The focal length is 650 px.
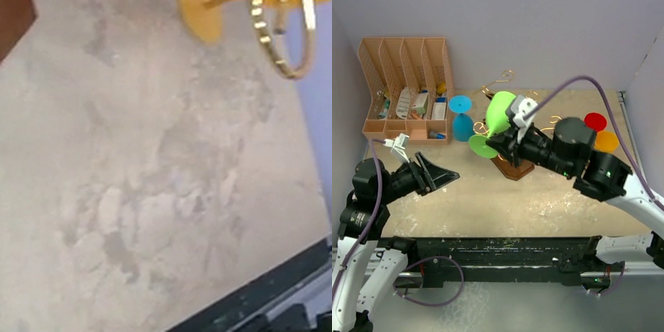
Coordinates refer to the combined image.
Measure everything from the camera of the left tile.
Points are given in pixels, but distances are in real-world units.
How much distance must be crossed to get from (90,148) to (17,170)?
0.08 meters

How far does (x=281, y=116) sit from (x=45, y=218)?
402 mm

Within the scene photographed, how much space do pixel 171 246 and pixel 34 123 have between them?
0.552ft

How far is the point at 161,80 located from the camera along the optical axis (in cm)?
64.1

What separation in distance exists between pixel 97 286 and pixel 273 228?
28.5cm

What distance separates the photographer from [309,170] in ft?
2.77

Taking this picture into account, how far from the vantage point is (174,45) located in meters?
0.67

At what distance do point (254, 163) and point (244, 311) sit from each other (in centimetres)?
17.3

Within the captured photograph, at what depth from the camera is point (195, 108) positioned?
0.67 metres

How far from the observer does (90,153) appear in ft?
1.79

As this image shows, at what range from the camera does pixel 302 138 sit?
2.768 ft

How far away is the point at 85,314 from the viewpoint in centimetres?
50.1

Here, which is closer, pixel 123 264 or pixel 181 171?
pixel 123 264

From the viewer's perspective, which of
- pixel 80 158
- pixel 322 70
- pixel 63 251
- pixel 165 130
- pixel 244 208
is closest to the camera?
pixel 63 251

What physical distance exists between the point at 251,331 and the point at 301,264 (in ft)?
0.52

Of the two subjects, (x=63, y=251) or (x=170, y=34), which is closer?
(x=63, y=251)

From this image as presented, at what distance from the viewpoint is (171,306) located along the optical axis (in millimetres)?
578

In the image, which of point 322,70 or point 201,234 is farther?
point 322,70

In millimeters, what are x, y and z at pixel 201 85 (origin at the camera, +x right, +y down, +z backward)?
(39, -82, -689)

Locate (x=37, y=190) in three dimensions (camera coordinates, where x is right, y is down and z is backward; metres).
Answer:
(-0.092, 0.019, -0.496)

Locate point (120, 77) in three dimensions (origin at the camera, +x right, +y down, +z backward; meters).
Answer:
(-0.037, -0.076, -0.595)

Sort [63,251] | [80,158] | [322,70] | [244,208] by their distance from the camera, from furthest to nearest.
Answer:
[322,70], [244,208], [80,158], [63,251]

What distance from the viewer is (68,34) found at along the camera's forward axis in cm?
55.9
